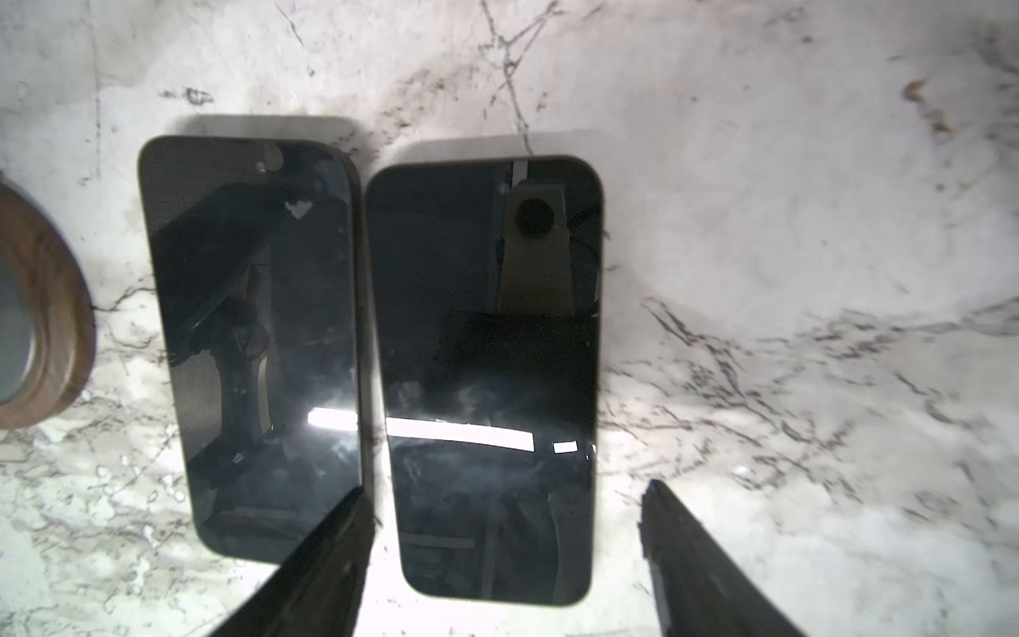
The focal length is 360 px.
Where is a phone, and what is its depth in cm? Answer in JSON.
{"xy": [483, 233], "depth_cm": 10.6}
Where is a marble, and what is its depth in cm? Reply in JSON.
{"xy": [797, 140], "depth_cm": 10.1}
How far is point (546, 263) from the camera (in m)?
0.106
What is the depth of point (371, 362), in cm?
12.3
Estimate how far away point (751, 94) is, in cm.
10.0
